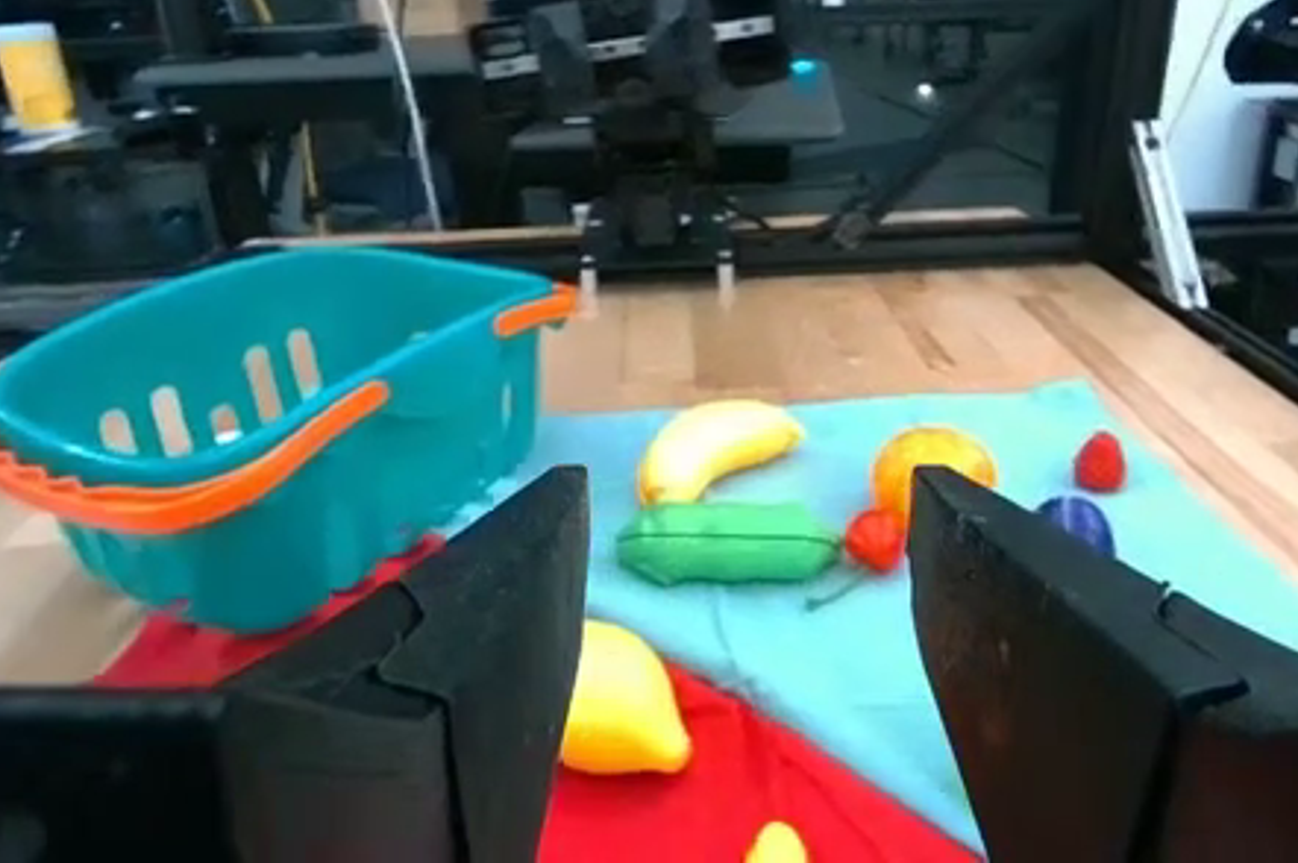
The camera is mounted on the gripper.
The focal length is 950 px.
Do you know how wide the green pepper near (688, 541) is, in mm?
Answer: 31 millimetres
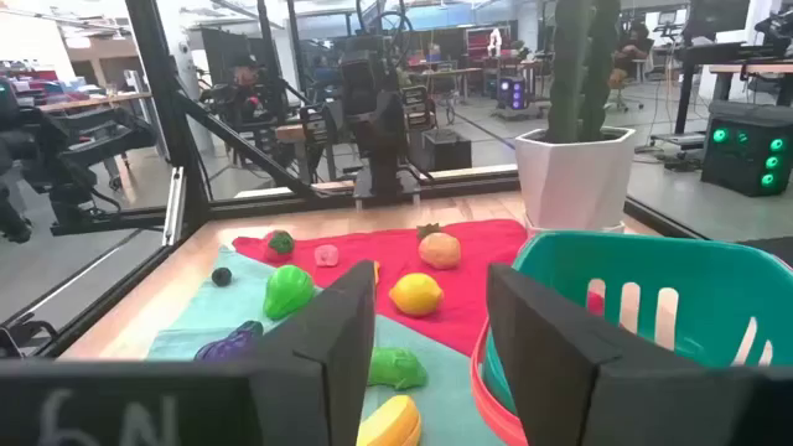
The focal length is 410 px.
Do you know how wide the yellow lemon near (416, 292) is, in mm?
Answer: 47 millimetres
